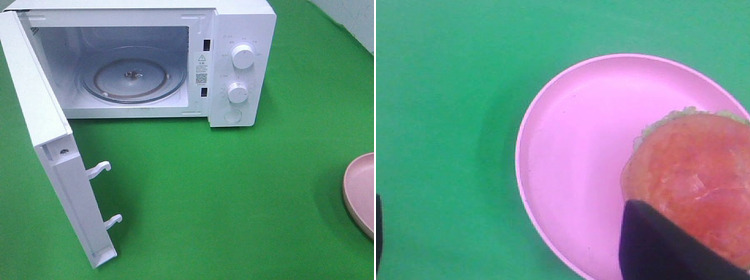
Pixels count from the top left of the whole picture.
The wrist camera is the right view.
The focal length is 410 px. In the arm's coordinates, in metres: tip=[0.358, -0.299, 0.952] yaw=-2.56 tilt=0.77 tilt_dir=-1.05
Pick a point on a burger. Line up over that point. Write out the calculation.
Burger: pixel (702, 184)
Going straight down, the gripper lands at: (485, 268)
Offset right in the picture ~ 0.126 m
Offset up in the picture ~ 0.041 m
Picture right, in the arm's axes = (cos(yaw), sin(yaw)) = (cos(-2.56), sin(-2.56)) = (-0.836, -0.549)
Picture up, in the arm's axes = (-sin(yaw), cos(yaw)) = (0.549, -0.836)
Move = offset right * picture right + offset up * picture up = 0.126 * (-0.836, -0.549) + 0.041 * (0.549, -0.836) = (-0.083, -0.103) m
Goal = tip + move = (0.358, -0.299) + (-0.083, -0.103) = (0.275, -0.402) m
Length of the move = sqrt((-0.083)**2 + (-0.103)**2) = 0.132 m
Already lined up (within 0.02 m)? 0.132 >= 0.02, so no
